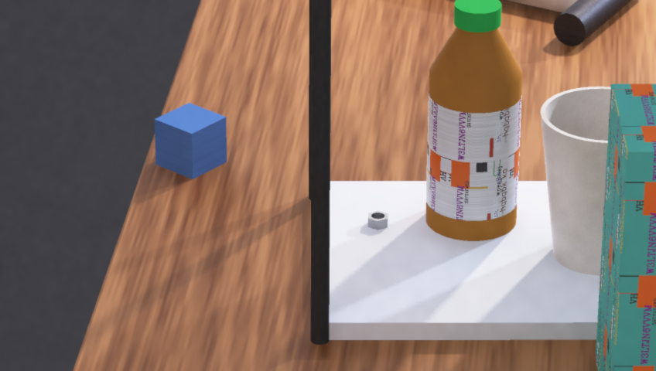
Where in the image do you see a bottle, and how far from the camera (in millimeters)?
(473, 128), 1796 millimeters

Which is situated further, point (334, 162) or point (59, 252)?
point (59, 252)

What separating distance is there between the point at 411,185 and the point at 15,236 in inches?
57.89

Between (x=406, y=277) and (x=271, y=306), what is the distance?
0.088 metres

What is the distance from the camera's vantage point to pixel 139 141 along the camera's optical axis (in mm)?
3537

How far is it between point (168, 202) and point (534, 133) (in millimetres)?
278

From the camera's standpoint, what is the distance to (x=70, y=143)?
11.580ft

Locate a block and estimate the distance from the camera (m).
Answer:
(190, 141), 1.924 m

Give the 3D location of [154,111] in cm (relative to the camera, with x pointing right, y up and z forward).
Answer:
(-22.3, 9.5, 361.2)

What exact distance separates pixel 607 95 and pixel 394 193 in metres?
0.171

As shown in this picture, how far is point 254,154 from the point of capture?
1972 millimetres

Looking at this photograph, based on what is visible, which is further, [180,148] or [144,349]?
[180,148]

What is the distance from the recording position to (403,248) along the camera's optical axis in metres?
1.824

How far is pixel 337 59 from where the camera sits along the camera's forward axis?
6.937 feet

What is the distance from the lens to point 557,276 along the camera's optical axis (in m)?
1.792

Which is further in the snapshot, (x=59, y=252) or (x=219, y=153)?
(x=59, y=252)

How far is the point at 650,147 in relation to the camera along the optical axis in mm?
1566

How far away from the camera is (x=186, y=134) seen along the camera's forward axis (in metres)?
1.925

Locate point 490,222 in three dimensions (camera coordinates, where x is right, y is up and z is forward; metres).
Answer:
(0.106, -0.024, 1.830)
